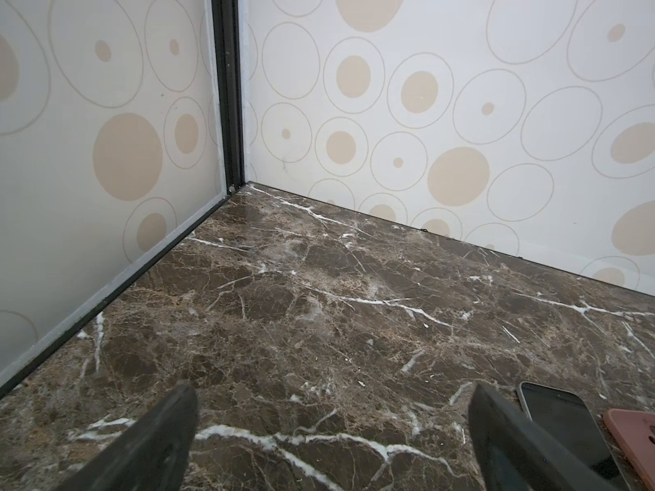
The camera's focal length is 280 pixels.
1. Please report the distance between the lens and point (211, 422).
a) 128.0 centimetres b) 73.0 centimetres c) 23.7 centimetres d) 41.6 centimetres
c
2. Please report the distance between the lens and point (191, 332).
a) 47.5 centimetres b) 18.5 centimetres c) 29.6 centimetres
c
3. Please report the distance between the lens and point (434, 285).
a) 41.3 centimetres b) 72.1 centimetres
a
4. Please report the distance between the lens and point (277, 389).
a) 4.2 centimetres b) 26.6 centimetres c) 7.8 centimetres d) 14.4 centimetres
b
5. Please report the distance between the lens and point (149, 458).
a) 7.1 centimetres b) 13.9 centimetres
a
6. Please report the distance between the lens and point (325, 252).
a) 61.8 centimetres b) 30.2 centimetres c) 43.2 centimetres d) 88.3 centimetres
c
